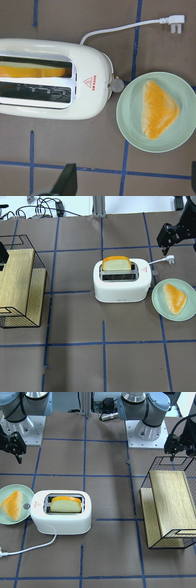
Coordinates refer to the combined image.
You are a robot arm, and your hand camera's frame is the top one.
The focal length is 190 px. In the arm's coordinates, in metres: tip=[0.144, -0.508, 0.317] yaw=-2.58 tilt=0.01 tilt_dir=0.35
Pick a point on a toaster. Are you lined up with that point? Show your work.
Toaster: at (49, 110)
Spot straight below the gripper: (125, 110)
Gap right in the picture ≈ -0.132 m
Gap up in the picture ≈ 0.024 m
Picture right, in the arm's axes = (cos(yaw), sin(yaw)) = (cos(-2.58), sin(-2.58)) = (-0.846, -0.533)
Picture up, in the arm's axes = (-sin(yaw), cos(yaw)) = (0.533, -0.846)
Move = gap right × picture right + gap up × picture up = -0.132 × (-0.846, -0.533) + 0.024 × (0.533, -0.846) = (0.124, 0.050) m
New position = tip + move = (0.144, -0.508) + (0.124, 0.050) = (0.268, -0.458) m
Distance to move = √(0.124² + 0.050²) = 0.134 m
Lined up (within 0.02 m)? 0.134 ≥ 0.02, so no
